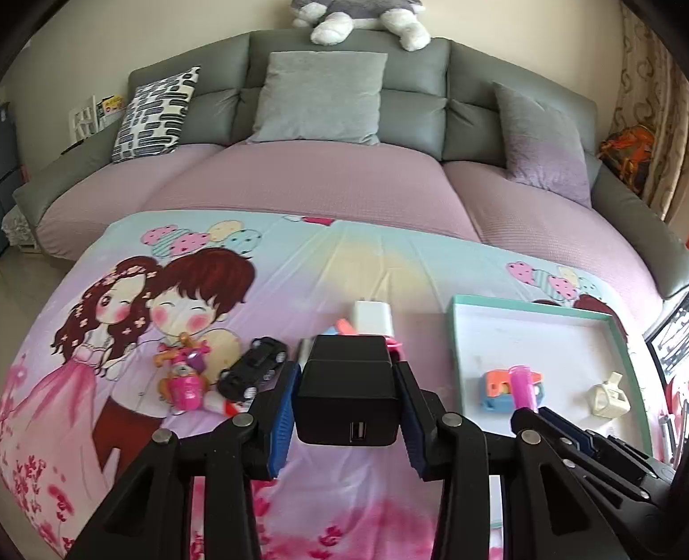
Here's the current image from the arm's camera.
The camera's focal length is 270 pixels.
Operator: Of the black charger at (347, 402) and the spot at (466, 275), which is a longer way from the camera?
Robot: The spot at (466, 275).
Operator: Depth to the spot at (268, 139), please. A rough figure will do.
Robot: 74 centimeters.
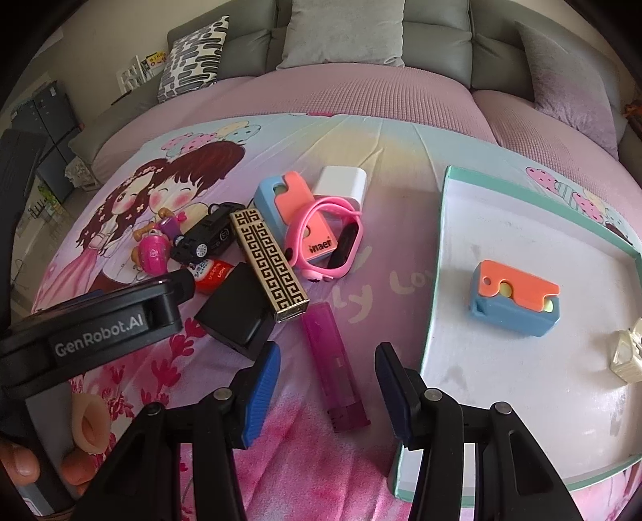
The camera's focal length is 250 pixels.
Operator: Of the spot at (276, 215) and the magenta lighter at (335, 369), which is a longer way from the camera?
Robot: The spot at (276, 215).
Operator: Depth to the spot at (300, 271), please. A rough figure will do.
Robot: 15 centimeters.
